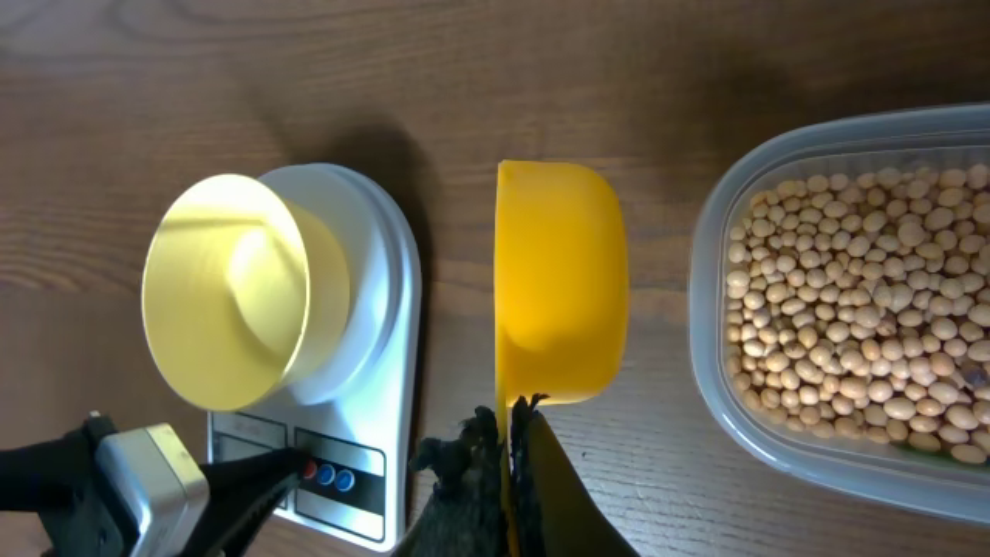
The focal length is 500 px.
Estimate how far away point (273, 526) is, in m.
0.334
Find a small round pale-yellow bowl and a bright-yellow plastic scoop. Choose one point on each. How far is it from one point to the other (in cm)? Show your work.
Small round pale-yellow bowl: pixel (232, 294), depth ~ 30.0 cm
Bright-yellow plastic scoop: pixel (560, 279), depth ~ 10.1 cm
Gap across the image ~ 16.9 cm
Depth gap = 30.0 - 10.1 = 19.9 cm
Total distance = sqrt(gap across the image**2 + depth gap**2) = sqrt(16.9**2 + 19.9**2) = 26.1 cm
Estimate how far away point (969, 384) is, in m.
0.154
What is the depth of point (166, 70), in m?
0.409
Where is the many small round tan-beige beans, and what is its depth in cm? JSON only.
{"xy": [867, 310], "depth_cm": 16.8}
